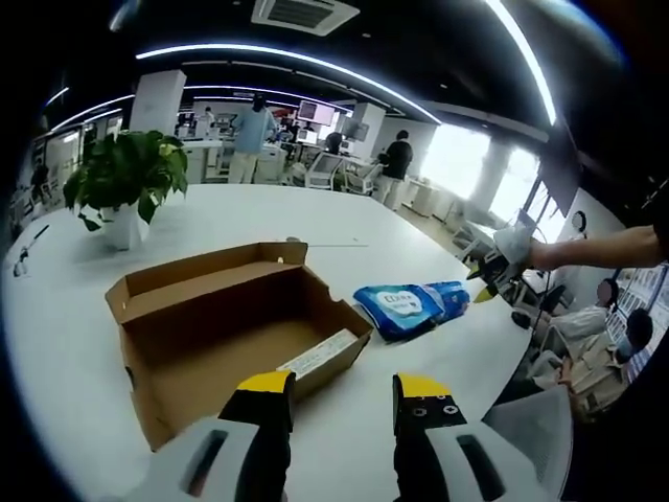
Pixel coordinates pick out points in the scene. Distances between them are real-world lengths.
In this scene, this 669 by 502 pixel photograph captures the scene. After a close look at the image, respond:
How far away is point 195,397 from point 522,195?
4.600 meters

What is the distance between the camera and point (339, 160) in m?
2.371

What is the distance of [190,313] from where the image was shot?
22.5 cm

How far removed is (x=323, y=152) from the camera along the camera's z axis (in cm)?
217.9

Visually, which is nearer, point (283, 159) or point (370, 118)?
point (283, 159)

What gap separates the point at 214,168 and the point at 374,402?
3282 mm

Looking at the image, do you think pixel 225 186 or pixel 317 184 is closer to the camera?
pixel 225 186

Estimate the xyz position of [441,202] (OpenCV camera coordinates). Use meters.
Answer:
(2.046, -1.431, 4.140)

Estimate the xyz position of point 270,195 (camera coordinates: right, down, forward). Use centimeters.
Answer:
(-30.8, -31.7, 85.0)

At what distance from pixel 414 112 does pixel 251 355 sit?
5480 millimetres

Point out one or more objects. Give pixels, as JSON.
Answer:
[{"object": "white table", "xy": [63, 314]}]

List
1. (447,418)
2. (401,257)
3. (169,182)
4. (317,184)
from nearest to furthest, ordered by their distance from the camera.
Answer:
(447,418)
(169,182)
(401,257)
(317,184)

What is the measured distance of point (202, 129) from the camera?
3165 mm

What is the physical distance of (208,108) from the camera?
3.433 m

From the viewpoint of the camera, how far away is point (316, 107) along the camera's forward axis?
2.448 metres

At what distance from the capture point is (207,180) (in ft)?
8.417

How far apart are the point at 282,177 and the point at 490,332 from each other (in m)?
2.833

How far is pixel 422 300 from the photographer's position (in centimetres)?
46.1
